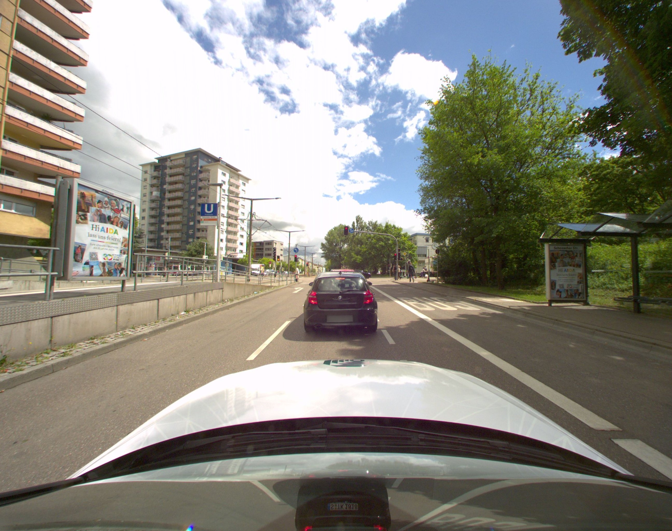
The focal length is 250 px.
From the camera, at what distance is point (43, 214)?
73.6 feet

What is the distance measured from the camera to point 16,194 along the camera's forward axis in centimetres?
2031

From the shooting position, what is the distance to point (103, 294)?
5.39 metres

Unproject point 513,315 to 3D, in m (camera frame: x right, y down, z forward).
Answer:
(5.41, 1.58, 7.85)

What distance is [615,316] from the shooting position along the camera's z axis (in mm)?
6824

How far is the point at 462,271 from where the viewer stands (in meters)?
20.1

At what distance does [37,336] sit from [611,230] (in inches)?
538

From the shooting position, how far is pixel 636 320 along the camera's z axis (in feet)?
20.4

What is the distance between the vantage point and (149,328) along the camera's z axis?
234 inches

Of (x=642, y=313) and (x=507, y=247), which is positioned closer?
(x=642, y=313)

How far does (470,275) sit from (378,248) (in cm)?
4367

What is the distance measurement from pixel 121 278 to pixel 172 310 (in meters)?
1.90

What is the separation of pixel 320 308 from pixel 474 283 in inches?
709

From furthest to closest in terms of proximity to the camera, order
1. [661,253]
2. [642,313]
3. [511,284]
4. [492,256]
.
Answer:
[492,256] > [511,284] > [661,253] > [642,313]

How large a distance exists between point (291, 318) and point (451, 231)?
11.2m

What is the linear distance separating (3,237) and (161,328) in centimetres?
2799

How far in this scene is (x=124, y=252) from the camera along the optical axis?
5732 mm

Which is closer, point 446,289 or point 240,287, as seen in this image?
point 240,287

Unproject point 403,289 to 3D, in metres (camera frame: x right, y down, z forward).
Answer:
(4.36, 1.73, 17.48)

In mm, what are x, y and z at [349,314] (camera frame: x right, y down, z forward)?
(182, 1052, 5359)

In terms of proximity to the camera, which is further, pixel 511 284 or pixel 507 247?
pixel 511 284

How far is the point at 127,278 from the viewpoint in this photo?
5.79 m

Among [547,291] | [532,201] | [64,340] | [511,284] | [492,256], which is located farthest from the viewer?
[492,256]
